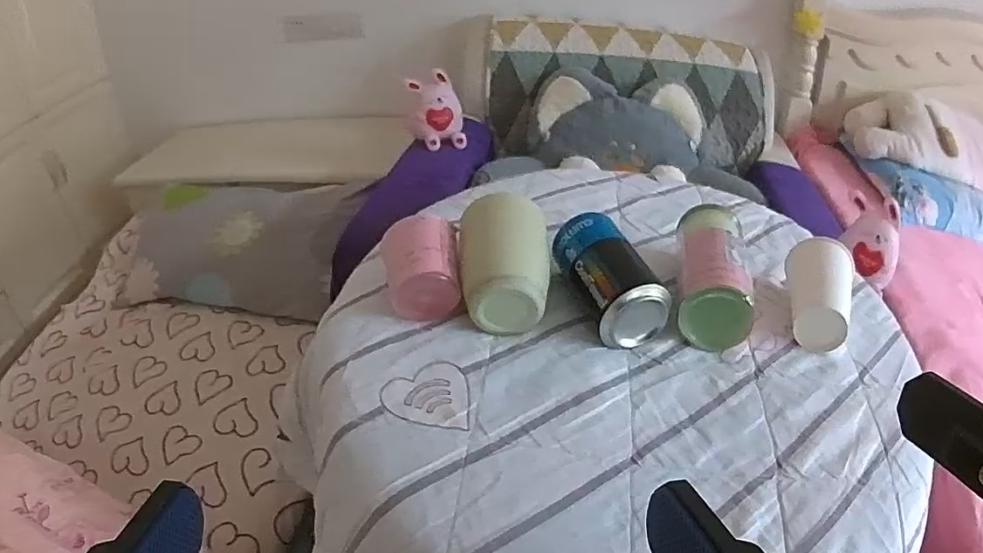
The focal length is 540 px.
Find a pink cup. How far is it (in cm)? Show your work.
Pixel: (421, 245)
Edge pixels: (415, 215), (426, 320)
Size in pixels = √((426 − 415)² + (320 − 215)²) = 106 px
True size ≈ 8.8 cm
Distance from the camera = focal length × true size ÷ size in pixels = 540 × 8.8 ÷ 106 = 44.8 cm
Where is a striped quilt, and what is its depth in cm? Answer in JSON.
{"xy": [484, 479], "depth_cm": 32.7}
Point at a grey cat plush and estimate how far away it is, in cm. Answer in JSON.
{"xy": [643, 132], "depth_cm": 98.3}
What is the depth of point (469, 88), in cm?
118.6
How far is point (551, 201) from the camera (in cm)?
58.1
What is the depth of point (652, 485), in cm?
31.0
